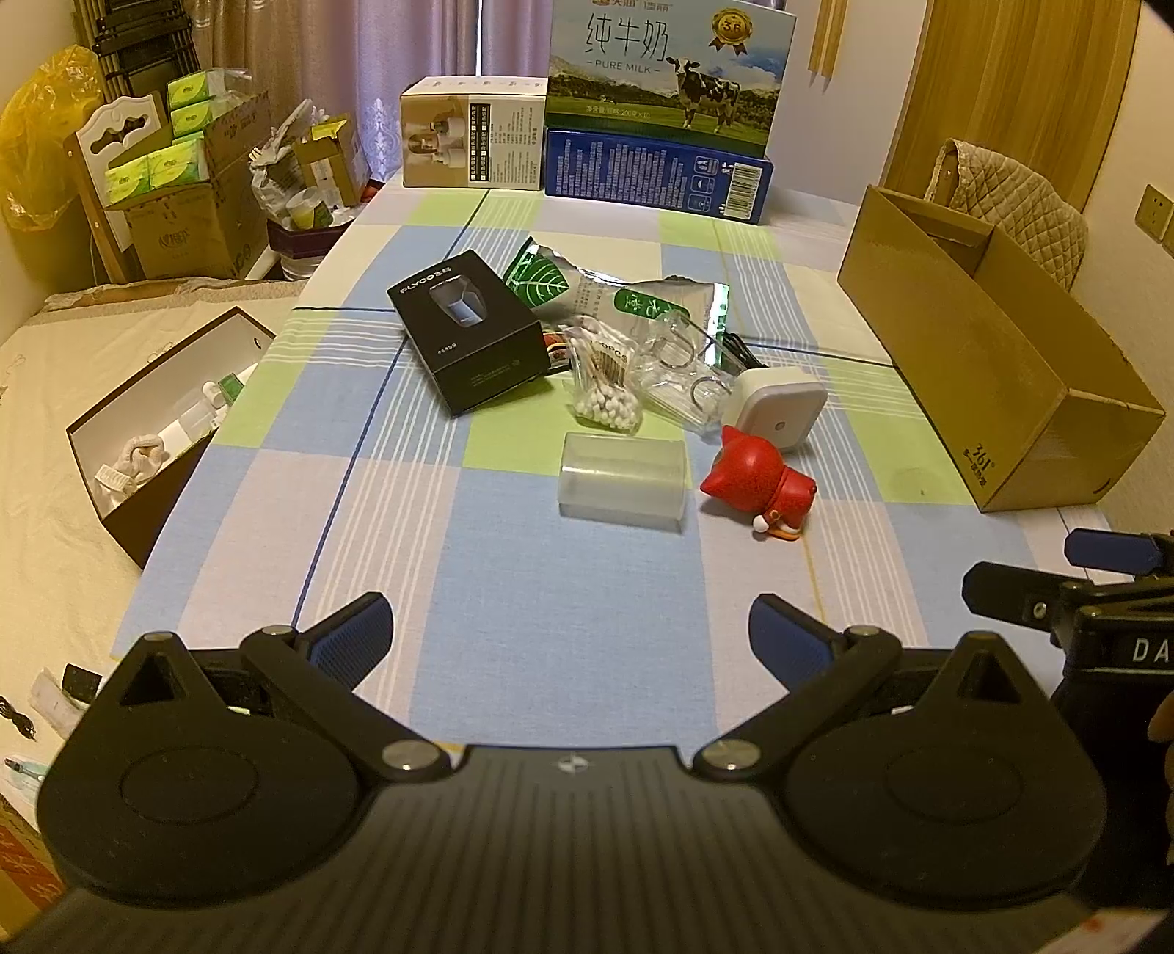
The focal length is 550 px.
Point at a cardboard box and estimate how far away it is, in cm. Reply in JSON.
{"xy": [1041, 412], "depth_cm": 27.4}
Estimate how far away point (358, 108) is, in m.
1.347
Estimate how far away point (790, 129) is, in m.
1.104
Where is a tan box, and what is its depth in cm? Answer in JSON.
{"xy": [332, 160], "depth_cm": 95.2}
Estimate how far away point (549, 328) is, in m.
0.437
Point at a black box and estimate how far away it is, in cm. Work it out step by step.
Location: (478, 343)
Endpoints: (418, 353), (523, 303)
Size in the image = sqrt((523 - 418)^2 + (353 - 303)^2) = 116 px
Actual size ≈ 7.9 cm
Depth = focal length * actual size / size in the image = 550 * 7.9 / 116 = 37.5 cm
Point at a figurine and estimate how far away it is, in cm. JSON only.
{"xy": [752, 478], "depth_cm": 30.8}
